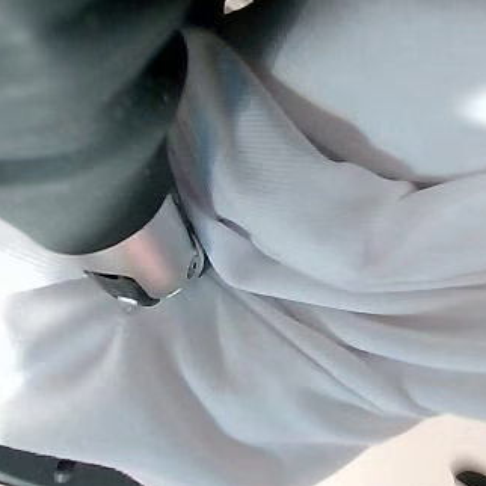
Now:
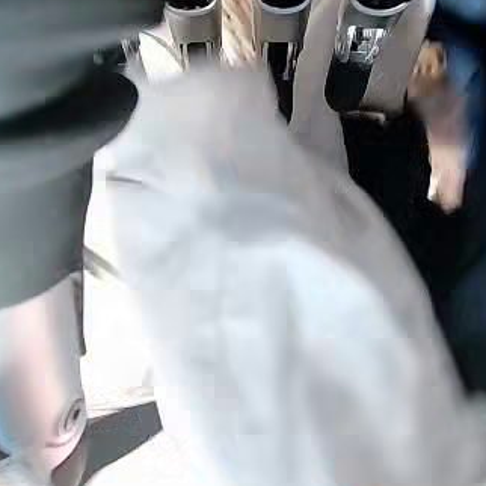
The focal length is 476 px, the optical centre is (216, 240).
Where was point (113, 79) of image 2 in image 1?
on the gripper
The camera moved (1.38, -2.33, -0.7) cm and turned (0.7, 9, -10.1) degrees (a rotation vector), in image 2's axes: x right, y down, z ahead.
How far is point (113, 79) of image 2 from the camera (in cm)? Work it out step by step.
Same point in image 1: it moves with the camera, so can't triangulate
Depth by eye: about 6.3 cm
